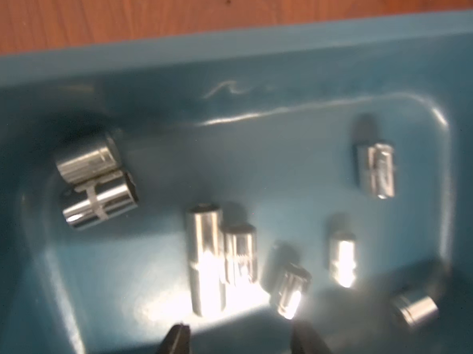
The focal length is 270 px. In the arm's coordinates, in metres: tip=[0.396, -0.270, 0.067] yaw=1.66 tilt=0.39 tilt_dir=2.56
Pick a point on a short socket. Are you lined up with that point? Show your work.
Short socket: pixel (242, 233)
Going straight down, the gripper lands at: (226, 276)
Error right in the picture ≈ 0.008 m
Error up in the picture ≈ 0.019 m
Picture right, in the arm's axes = (cos(yaw), sin(yaw)) = (cos(1.66), sin(1.66)) = (-0.089, 0.996)
Picture up, in the arm's axes = (-sin(yaw), cos(yaw)) = (-0.996, -0.089)
Move = error right × picture right + error up × picture up = 0.008 × (-0.089, 0.996) + 0.019 × (-0.996, -0.089) = (-0.020, 0.006) m
Target = tip + move = (0.396, -0.270) + (-0.020, 0.006) = (0.376, -0.264) m
Length of the move = √((-0.020)² + 0.006²) = 0.021 m
Lined up (within 0.02 m)? 0.021 ≥ 0.02, so no
